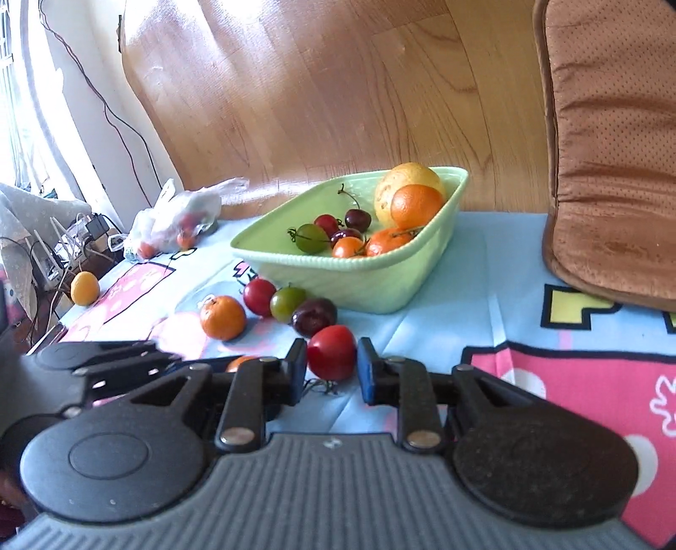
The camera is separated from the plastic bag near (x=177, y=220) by 48 centimeters.
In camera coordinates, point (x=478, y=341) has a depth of 16 centimeters.
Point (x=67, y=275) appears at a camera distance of 62 centimeters.
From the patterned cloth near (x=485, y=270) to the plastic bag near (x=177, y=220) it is 47 centimeters.
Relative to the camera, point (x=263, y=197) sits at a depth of 51 centimeters.
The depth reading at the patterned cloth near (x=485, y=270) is 21 centimeters.
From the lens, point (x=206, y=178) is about 62 centimeters away.
